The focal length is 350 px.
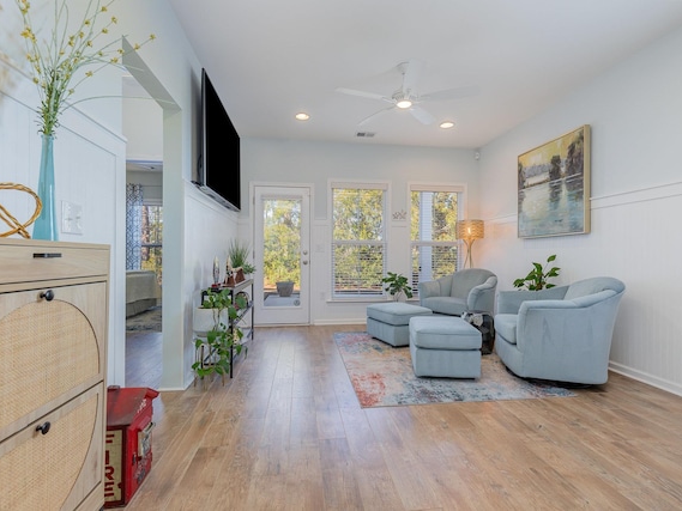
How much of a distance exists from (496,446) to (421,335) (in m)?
1.09

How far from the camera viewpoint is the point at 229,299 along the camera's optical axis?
2.87m

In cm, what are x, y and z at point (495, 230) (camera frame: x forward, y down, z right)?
(514, -37, 227)

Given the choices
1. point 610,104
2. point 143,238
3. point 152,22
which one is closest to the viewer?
point 152,22

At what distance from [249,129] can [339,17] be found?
2.63 meters

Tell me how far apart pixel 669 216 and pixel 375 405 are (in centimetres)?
268

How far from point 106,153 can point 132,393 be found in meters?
1.14

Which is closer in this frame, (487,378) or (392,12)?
(392,12)

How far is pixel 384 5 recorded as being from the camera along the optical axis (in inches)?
92.9

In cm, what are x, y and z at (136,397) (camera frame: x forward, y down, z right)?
(160, 64, -92)

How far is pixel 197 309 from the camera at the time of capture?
9.04 ft

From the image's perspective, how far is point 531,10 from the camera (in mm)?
2397

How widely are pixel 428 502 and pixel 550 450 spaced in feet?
2.75

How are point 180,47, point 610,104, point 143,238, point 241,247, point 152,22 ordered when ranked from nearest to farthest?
point 152,22
point 180,47
point 610,104
point 241,247
point 143,238

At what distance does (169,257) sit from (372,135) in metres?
3.34

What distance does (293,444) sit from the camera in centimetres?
190

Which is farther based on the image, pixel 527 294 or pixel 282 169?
pixel 282 169

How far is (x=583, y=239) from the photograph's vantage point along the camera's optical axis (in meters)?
3.54

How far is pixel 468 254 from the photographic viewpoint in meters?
5.59

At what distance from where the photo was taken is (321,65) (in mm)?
3156

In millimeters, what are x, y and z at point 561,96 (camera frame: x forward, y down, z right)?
(3768, -1713, 2373)

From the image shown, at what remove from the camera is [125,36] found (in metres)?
1.84

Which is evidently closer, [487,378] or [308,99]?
[487,378]
